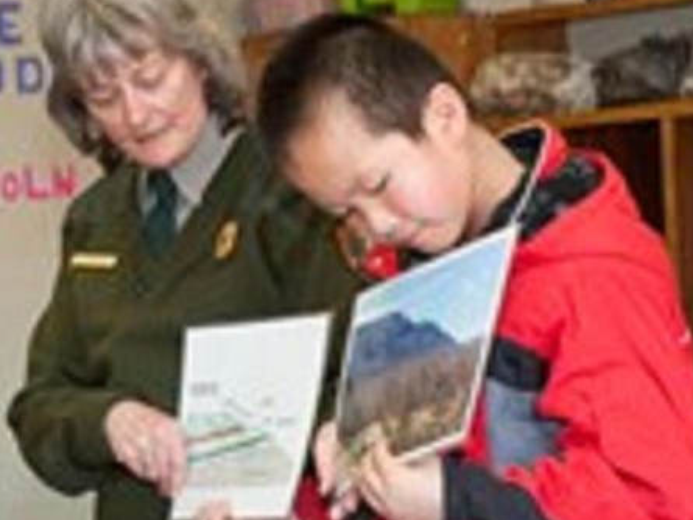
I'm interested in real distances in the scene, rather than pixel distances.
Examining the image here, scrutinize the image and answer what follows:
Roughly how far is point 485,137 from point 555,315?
0.16 m

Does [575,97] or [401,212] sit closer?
[401,212]

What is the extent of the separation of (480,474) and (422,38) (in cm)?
180

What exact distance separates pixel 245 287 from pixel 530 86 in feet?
4.59

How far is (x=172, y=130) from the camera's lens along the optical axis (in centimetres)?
136

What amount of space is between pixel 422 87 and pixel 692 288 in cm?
158

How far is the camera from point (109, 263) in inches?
56.8

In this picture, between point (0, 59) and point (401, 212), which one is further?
point (0, 59)

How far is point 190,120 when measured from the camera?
54.0 inches

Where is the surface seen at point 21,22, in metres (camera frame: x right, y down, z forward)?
(-0.63, -0.46, 2.82)

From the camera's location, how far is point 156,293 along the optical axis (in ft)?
4.55

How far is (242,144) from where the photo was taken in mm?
1412

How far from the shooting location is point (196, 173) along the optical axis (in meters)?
1.40

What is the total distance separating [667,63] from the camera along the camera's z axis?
2.53 metres

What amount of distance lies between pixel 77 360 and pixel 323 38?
565mm

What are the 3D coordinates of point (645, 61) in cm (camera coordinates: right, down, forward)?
(51, -34, 255)

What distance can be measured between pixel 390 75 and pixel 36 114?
1.96 meters

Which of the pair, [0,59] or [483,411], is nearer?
[483,411]

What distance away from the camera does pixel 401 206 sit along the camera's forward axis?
1012 millimetres

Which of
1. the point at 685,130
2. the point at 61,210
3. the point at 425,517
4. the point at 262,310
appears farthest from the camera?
the point at 61,210

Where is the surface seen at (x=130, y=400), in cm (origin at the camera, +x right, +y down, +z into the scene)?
(-20, 13, 135)

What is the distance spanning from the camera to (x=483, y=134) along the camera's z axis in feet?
3.48

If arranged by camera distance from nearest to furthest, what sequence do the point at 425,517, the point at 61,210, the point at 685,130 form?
the point at 425,517 → the point at 685,130 → the point at 61,210
